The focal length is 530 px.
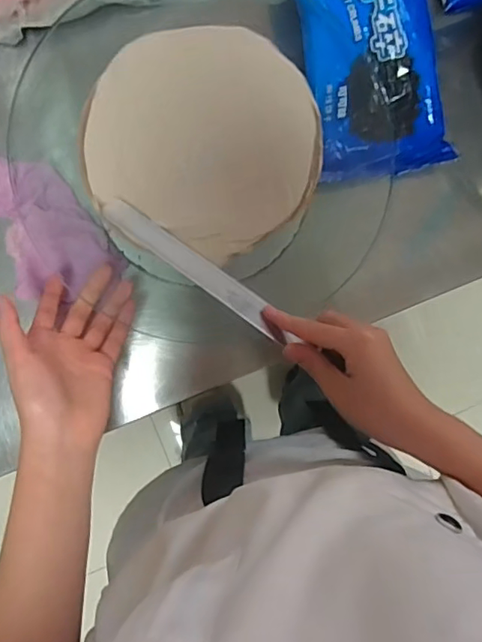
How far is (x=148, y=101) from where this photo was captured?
42.8cm

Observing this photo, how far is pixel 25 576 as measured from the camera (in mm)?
337

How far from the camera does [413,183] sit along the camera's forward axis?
597 millimetres

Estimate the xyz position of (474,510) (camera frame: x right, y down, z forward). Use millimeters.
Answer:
(133, 108, 311)

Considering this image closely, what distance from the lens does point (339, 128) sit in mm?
529

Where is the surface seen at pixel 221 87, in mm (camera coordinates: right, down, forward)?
(-16, -190, 432)

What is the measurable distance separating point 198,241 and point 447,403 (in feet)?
4.43

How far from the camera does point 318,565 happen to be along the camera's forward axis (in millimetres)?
246

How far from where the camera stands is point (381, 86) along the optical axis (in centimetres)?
52.6

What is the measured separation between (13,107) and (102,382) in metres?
0.29

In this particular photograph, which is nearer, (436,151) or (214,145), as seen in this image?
(214,145)

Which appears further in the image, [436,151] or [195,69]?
[436,151]

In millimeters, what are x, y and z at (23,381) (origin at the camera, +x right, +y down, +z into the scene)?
(-145, 40, 350)

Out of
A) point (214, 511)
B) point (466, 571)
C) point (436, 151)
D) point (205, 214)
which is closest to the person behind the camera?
point (466, 571)

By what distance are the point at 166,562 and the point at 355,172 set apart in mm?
396

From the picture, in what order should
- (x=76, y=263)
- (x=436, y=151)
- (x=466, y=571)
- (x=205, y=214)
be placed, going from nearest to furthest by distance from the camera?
(x=466, y=571) < (x=205, y=214) < (x=76, y=263) < (x=436, y=151)

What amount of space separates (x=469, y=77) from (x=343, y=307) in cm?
28.4

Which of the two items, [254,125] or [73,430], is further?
[254,125]

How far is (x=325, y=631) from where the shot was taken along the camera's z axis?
21.5 centimetres

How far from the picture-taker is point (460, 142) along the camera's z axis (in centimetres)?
59.2

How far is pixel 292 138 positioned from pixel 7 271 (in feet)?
0.96

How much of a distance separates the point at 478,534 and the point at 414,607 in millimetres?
111

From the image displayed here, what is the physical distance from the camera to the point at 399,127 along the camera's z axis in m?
0.54
